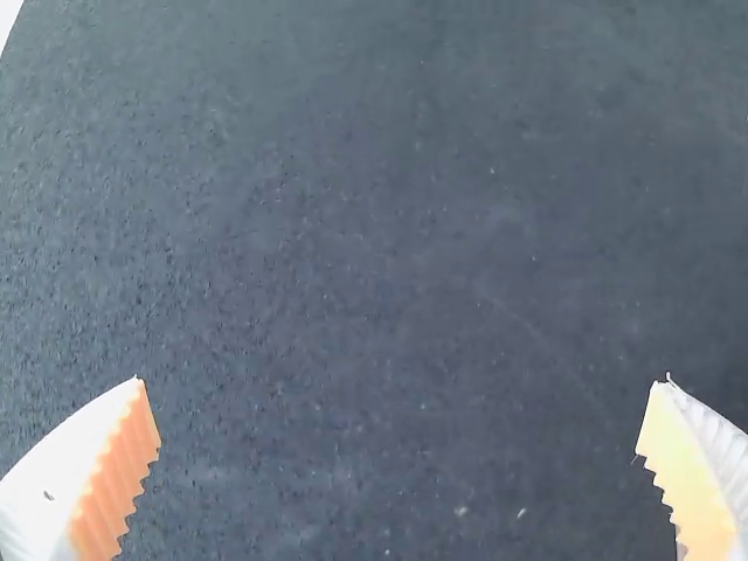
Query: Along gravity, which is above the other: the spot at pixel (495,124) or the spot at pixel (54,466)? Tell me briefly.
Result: It's the spot at pixel (54,466).
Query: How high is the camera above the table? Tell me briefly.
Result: It's 27.4 cm up.
